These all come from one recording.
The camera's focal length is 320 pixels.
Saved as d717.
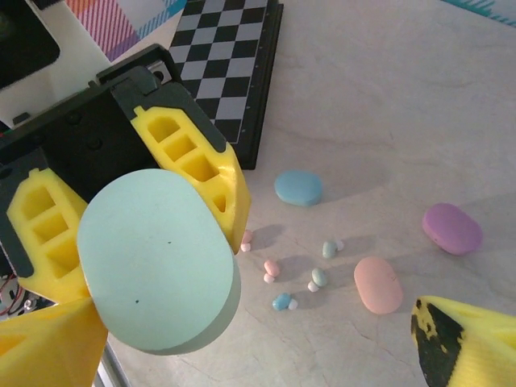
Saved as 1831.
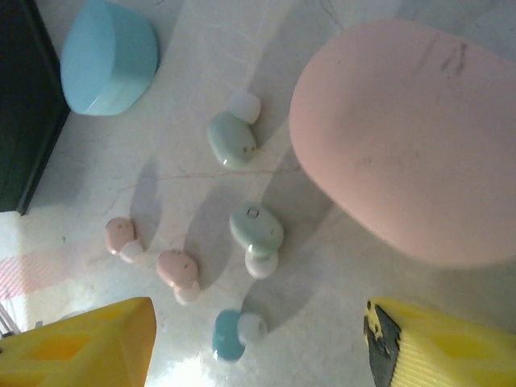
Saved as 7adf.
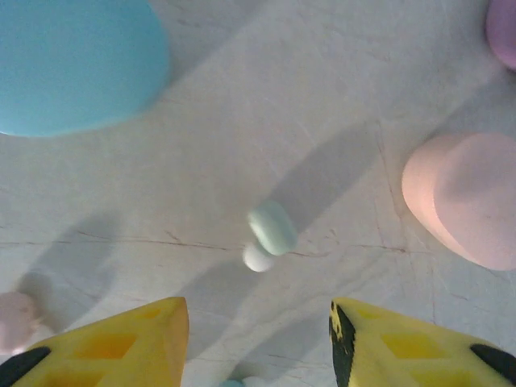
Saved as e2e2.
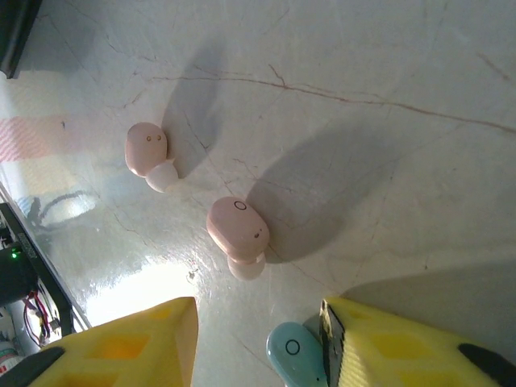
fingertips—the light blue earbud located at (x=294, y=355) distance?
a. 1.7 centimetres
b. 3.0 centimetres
a
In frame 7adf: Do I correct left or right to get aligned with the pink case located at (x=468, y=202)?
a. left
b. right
b
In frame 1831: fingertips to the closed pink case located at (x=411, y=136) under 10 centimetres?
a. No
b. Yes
b
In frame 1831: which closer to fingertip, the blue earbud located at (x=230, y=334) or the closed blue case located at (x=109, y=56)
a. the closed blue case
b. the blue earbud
b
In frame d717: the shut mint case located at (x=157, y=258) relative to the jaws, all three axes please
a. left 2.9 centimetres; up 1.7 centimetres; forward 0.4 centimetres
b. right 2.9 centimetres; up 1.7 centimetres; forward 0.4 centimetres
a
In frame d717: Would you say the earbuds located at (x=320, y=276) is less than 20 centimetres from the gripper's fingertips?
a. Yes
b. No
b
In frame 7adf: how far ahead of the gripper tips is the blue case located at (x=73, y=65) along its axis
2.3 centimetres
